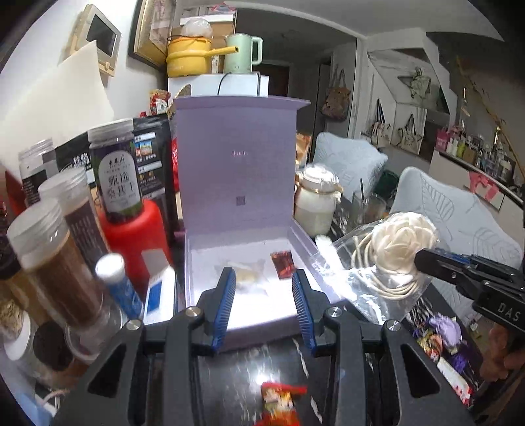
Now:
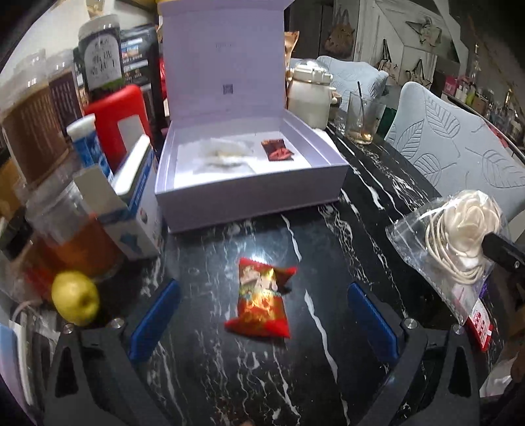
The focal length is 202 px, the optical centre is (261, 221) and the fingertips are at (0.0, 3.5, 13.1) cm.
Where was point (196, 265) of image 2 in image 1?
[225, 382]
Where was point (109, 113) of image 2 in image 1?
[131, 242]
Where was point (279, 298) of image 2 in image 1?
[294, 411]
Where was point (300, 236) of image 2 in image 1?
[307, 356]
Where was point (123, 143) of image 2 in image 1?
[146, 268]
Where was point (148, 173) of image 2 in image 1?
[177, 307]
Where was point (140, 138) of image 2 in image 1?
[165, 271]
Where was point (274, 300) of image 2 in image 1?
[290, 413]
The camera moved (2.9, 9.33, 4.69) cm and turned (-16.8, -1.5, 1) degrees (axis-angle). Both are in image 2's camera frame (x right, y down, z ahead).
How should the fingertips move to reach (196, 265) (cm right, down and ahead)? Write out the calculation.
In image 1: (225, 382)
Lens distortion: too large to triangulate
Depth ≈ 18.9 cm
Right of the camera ≈ -6.4 cm
Down from the camera ≈ 4.3 cm
Offset = (right, down, depth) − fingertips = (-6.4, 4.3, 18.9) − (0.0, 3.5, 13.1) = (-6.4, 0.8, 5.8) cm
Is that point where the fingertips would close? no
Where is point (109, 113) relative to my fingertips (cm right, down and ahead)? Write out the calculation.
In image 1: (131, 242)
Lens distortion: too large to triangulate
Depth ≈ 15.9 cm
Right of the camera ≈ -17.7 cm
Down from the camera ≈ -12.6 cm
Offset = (right, down, depth) − fingertips = (-17.7, -12.6, 15.9) − (0.0, 3.5, 13.1) = (-17.7, -16.1, 2.8) cm
Is that point where the fingertips would close? no
